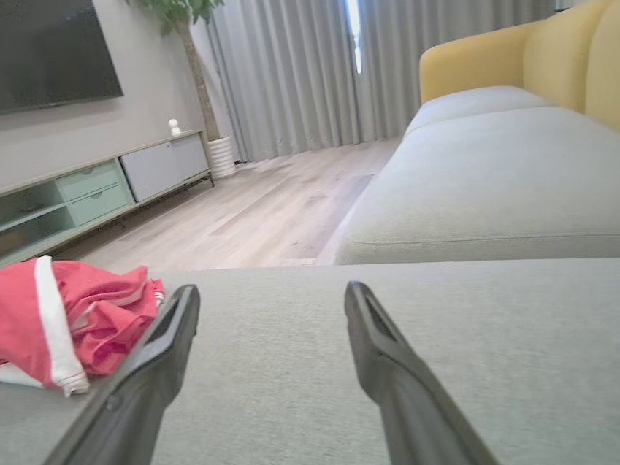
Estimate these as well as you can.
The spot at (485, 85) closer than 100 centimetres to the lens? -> No.
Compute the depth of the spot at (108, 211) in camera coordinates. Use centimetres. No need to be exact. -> 212 centimetres.
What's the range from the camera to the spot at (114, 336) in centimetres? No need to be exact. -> 29 centimetres.
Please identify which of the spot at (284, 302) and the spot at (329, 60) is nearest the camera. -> The spot at (284, 302).
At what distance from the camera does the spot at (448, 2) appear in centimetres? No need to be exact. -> 305 centimetres.
